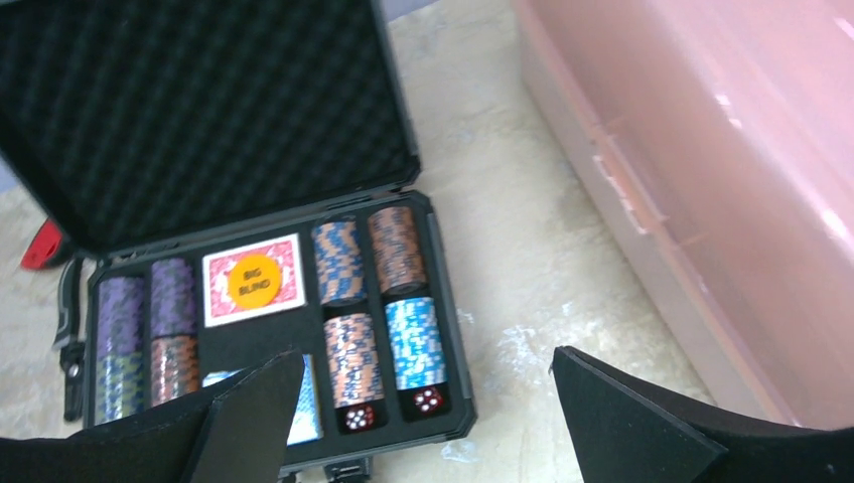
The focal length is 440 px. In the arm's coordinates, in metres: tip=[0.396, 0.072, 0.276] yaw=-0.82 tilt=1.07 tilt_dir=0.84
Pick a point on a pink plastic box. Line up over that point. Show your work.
Pink plastic box: pixel (725, 181)
Going straight down, the gripper lands at: (478, 380)
Offset right in the image ≈ 0.147 m
Offset up in the image ≈ 0.091 m
Image right, in the arm's axes = (cos(yaw), sin(yaw)) = (cos(-0.82), sin(-0.82)) = (0.682, -0.731)
Image up, in the arm's axes = (-sin(yaw), cos(yaw)) = (0.731, 0.682)
Move = offset right × image right + offset up × image up = 0.147 × (0.682, -0.731) + 0.091 × (0.731, 0.682) = (0.167, -0.045) m
Goal = tip + move = (0.396, 0.072) + (0.167, -0.045) = (0.563, 0.027) m
Length of the move = √(0.167² + (-0.045)²) = 0.173 m
Lined up before moving (within 0.02 m)? 0.173 ≥ 0.02, so no
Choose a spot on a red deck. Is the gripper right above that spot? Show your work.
Red deck: pixel (227, 302)
Going straight down, the gripper lands at: (478, 380)
Offset right in the image ≈ -0.209 m
Offset up in the image ≈ 0.066 m
Image right, in the arm's axes = (cos(yaw), sin(yaw)) = (cos(-0.82), sin(-0.82)) = (0.682, -0.731)
Image up, in the arm's axes = (-sin(yaw), cos(yaw)) = (0.731, 0.682)
Move = offset right × image right + offset up × image up = -0.209 × (0.682, -0.731) + 0.066 × (0.731, 0.682) = (-0.094, 0.198) m
Goal = tip + move = (0.396, 0.072) + (-0.094, 0.198) = (0.302, 0.270) m
Length of the move = √((-0.094)² + 0.198²) = 0.219 m
Lined up (within 0.02 m)? 0.219 ≥ 0.02, so no
